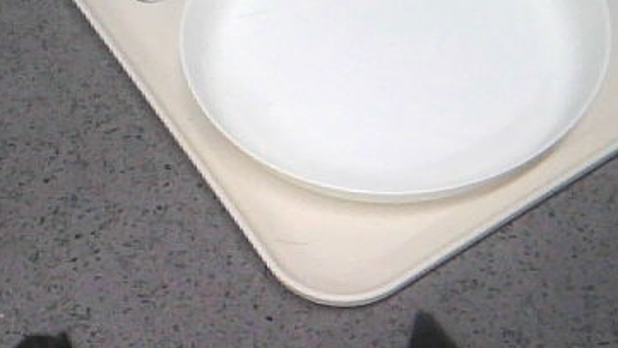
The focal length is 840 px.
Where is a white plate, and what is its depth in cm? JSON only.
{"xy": [394, 43], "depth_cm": 38.2}
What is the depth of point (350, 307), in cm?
31.8
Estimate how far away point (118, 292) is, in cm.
33.3
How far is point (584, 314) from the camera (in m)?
0.306
